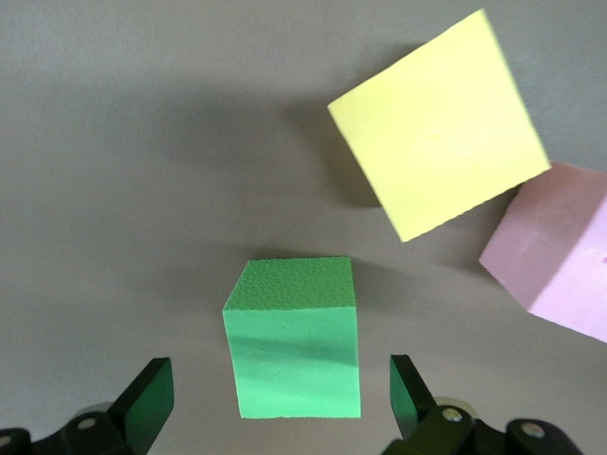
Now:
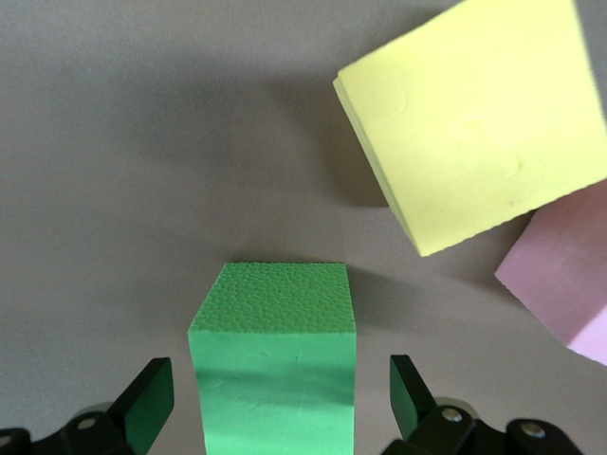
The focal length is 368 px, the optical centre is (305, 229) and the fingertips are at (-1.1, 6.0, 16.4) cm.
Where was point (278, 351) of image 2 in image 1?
[294, 324]
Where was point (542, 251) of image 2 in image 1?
[513, 237]
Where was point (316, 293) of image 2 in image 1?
[324, 279]
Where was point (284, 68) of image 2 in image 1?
[289, 97]
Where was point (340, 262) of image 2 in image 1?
[345, 255]
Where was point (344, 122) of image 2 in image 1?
[340, 139]
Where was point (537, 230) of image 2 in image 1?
[510, 221]
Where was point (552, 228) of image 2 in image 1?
[521, 218]
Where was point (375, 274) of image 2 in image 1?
[375, 265]
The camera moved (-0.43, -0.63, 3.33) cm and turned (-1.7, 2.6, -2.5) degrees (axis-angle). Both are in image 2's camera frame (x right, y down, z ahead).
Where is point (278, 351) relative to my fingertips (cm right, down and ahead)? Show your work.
Same point in image 1: (294, 324)
Lens distortion: small
With the camera's turn undone = (294, 324) rotated by (1.7, -2.6, 2.5) degrees = (274, 312)
Shift in y = 312 − 351 = -39 px
Pixels from centre = 312 − 229 = 83 px
Depth = (focal length × move down − pixels from centre × move ahead) ÷ shift = (368 × (-0.63) − 83 × 3.33) ÷ (-39) = (-231.84 − 276.39) ÷ (-39) = -508.23 ÷ (-39) = 13.0 cm
Right of the camera = (x − centre x) × depth ÷ focal length = (278 − 305) × 13.0 ÷ 368 = -1.0 cm
Down from the camera = (y − centre y) × depth ÷ focal length = (351 − 229) × 13.0 ÷ 368 = 4.3 cm
From the fingertips = (right, down, depth) − fingertips = (-1.0, 4.3, 13.0) − (-1.1, 6.0, 16.4) = (0.1, -1.7, -3.4) cm
Between the fingers? no
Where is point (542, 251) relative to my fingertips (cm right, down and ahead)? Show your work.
Same point in image 1: (513, 237)
Lens distortion: small
With the camera's turn undone = (513, 237) rotated by (1.7, -2.6, 2.5) degrees = (491, 235)
Shift in x = 491 − 542 = -51 px
Pixels from centre = 491 − 305 = 186 px
Depth = (focal length × move right − pixels from centre × move ahead) ÷ shift = (368 × (-0.43) − 186 × 3.33) ÷ (-51) = (-158.24 − 619.38) ÷ (-51) = -777.62 ÷ (-51) = 15.2 cm
Right of the camera = (x − centre x) × depth ÷ focal length = (542 − 305) × 15.2 ÷ 368 = 9.8 cm
Down from the camera = (y − centre y) × depth ÷ focal length = (251 − 229) × 15.2 ÷ 368 = 0.9 cm
From the fingertips = (right, down, depth) − fingertips = (9.8, 0.9, 15.2) − (-1.1, 6.0, 16.4) = (10.9, -5.1, -1.2) cm
Between the fingers? no
